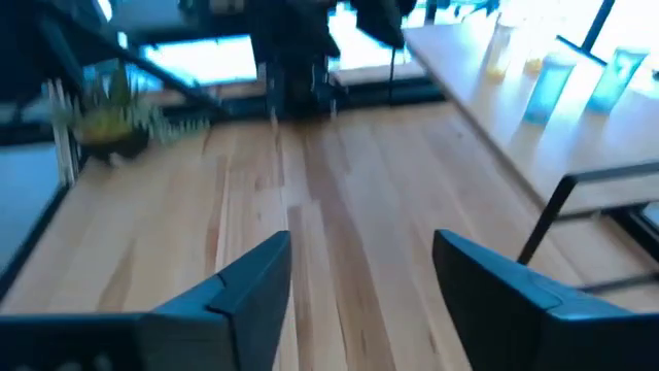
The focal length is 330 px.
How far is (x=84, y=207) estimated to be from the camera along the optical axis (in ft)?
1.505

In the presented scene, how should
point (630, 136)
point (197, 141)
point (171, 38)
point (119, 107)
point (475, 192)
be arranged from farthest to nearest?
point (171, 38) > point (197, 141) > point (119, 107) > point (475, 192) > point (630, 136)

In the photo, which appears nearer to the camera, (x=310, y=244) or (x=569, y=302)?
(x=569, y=302)

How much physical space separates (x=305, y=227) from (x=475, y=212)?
0.722 feet

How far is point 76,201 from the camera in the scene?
469mm

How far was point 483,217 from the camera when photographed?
426mm

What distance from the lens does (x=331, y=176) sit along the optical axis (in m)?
0.491

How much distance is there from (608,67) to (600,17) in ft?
10.488

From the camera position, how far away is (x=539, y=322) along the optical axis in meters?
0.060

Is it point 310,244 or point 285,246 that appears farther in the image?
point 310,244

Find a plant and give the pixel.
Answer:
[103,123]

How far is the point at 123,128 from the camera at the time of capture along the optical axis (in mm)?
491

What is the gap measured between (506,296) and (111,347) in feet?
0.225

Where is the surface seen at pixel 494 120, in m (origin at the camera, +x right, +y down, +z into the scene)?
(0.156, -0.064, 0.327)

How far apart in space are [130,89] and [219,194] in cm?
22.9

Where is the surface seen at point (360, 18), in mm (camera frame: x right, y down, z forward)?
(18, -122, 243)

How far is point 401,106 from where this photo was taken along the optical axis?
0.623m

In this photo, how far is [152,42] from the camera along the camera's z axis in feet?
2.640
